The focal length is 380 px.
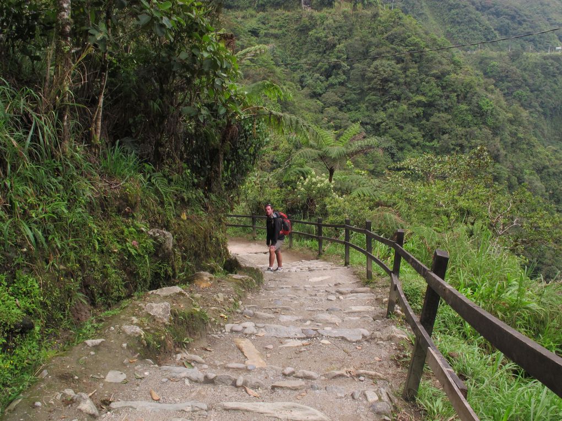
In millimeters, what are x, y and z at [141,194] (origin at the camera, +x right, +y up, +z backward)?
(-1611, 184, -4332)

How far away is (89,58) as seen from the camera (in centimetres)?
427

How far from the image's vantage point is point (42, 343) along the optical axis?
8.73ft

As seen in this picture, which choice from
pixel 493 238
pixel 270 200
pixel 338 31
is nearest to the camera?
pixel 493 238

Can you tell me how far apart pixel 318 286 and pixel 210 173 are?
276 cm

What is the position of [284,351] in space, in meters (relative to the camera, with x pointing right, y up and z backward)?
(0.03, -1.34, -3.58)

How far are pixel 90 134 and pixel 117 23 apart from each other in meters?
1.45

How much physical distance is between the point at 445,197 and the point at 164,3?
9.64 meters

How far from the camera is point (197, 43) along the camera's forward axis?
4801mm

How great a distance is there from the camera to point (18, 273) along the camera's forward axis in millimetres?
2629

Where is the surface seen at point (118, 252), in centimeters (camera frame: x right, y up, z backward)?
(-162, -42, -374)

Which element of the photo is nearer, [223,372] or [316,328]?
[223,372]

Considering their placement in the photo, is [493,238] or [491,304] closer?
[491,304]

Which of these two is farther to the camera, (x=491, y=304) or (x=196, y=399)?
(x=491, y=304)

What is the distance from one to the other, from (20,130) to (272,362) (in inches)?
118

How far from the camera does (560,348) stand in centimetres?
439

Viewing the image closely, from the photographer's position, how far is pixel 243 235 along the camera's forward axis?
14969 mm

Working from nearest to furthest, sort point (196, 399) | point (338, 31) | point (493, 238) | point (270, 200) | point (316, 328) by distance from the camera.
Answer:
point (196, 399) → point (316, 328) → point (493, 238) → point (270, 200) → point (338, 31)

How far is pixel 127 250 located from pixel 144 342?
115 centimetres

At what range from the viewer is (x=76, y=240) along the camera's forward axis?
3.23m

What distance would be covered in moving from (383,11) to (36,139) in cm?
5717

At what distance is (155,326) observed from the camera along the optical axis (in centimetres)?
323

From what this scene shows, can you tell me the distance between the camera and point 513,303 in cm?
469
